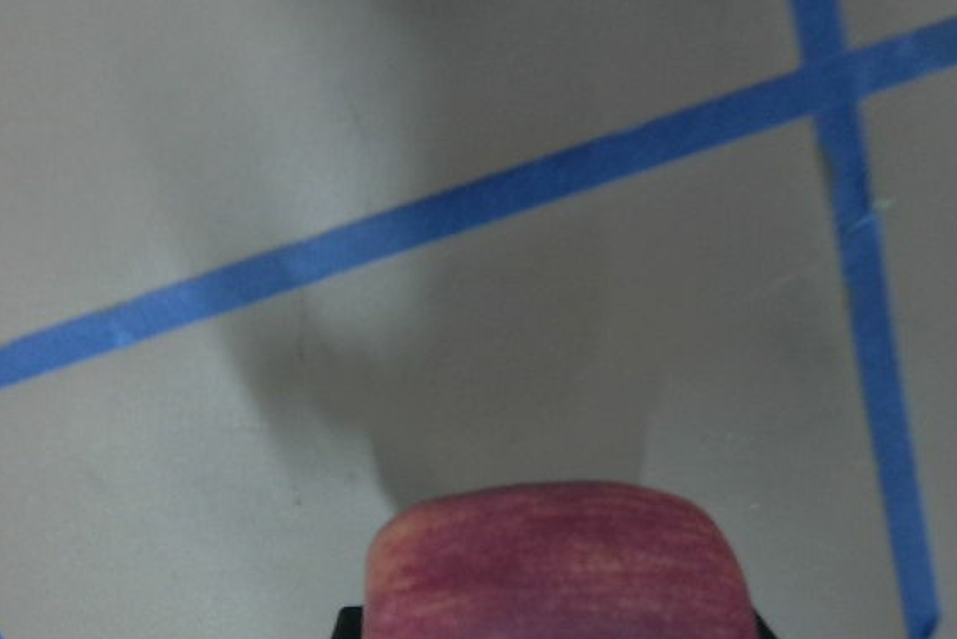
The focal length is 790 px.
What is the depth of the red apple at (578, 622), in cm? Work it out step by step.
Real size ~ 6.6 cm
Edges: (365, 622), (754, 622)
Apparent size = 754 - 365 = 389 px
Distance from the camera = focal length * real size / apparent size = 790 * 6.6 / 389 = 13.4 cm
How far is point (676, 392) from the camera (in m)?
0.177
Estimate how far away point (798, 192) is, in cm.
16.5
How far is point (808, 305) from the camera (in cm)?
17.2
